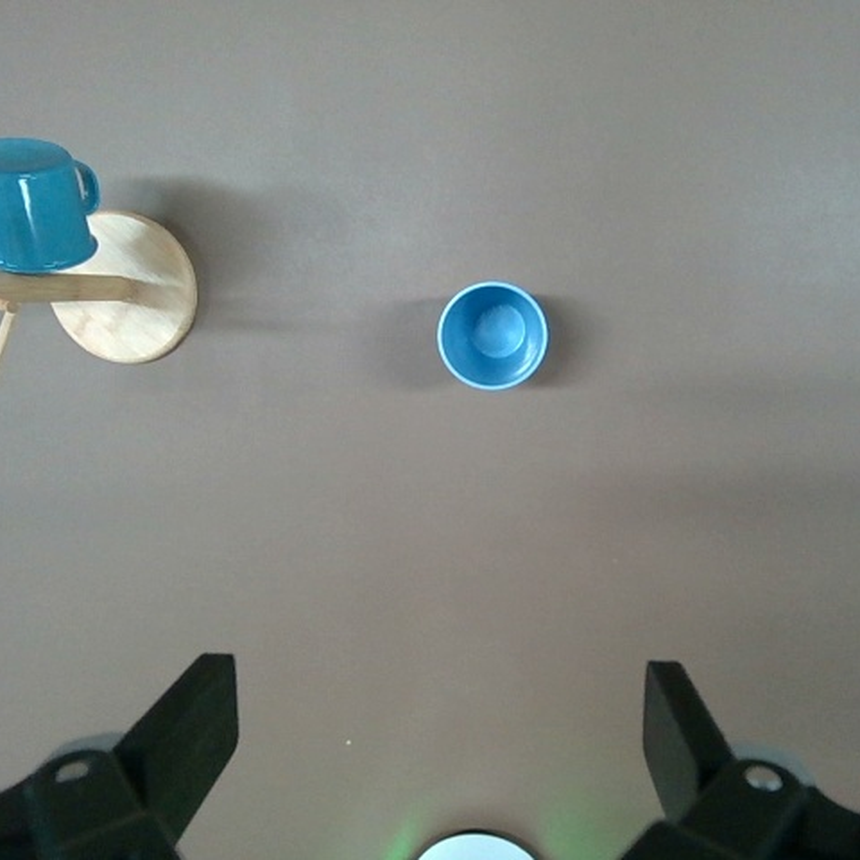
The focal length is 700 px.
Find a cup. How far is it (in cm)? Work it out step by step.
Position in the image: (33, 196)
Endpoints: (31, 138), (31, 273)
Apparent size = 273 − 138 = 135 px
Actual size ≈ 9.0 cm
Distance from the camera = focal length × actual size / apparent size = 700 × 9.0 / 135 = 46.7 cm
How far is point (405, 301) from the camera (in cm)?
60.3
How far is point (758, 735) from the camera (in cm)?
67.2
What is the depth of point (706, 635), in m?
0.653
